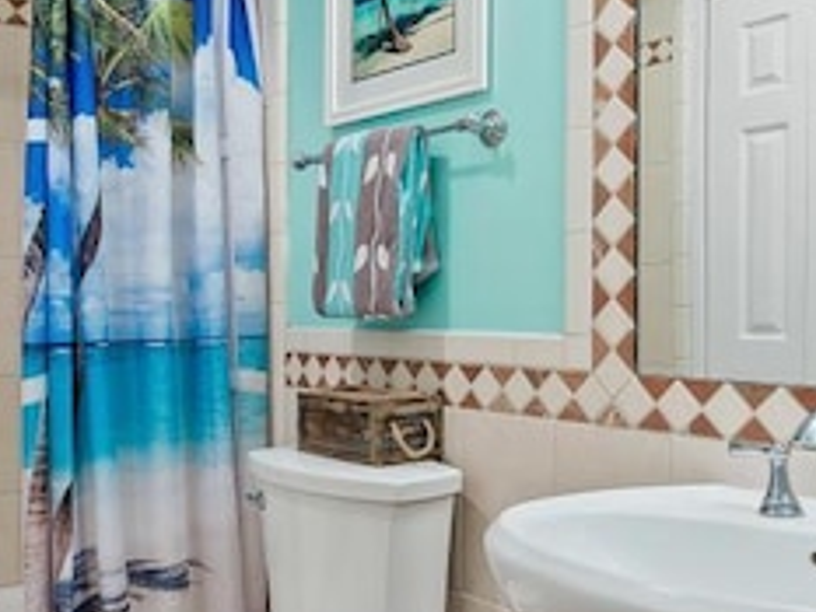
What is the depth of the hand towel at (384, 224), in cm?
179.5
